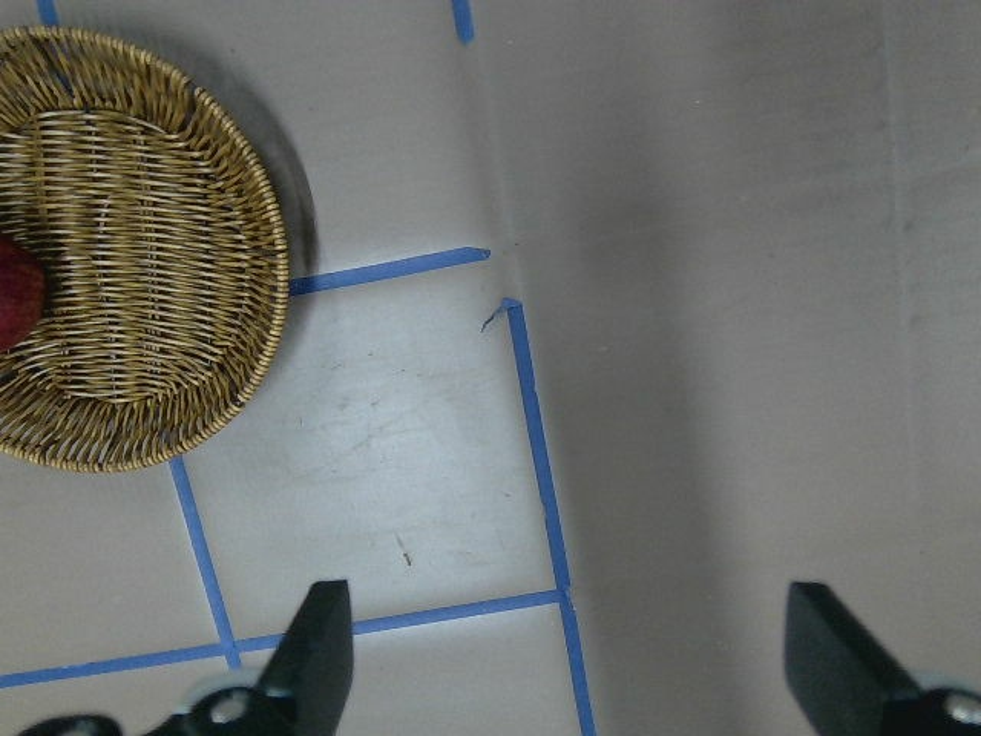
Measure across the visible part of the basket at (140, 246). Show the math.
Physical size ≈ 23.5 cm
Edges: (145, 51), (145, 466)
Apparent size = 466 - 51 = 415 px
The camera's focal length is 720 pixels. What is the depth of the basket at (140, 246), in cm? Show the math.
Depth = focal length * physical size / apparent size = 720 * 23.5 / 415 = 40.8 cm
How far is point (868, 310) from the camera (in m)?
0.442
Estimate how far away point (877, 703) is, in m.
0.108
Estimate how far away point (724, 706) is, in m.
0.504
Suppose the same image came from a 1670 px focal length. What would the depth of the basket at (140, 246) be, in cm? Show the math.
Depth = focal length * physical size / apparent size = 1670 * 23.5 / 415 = 94.6 cm
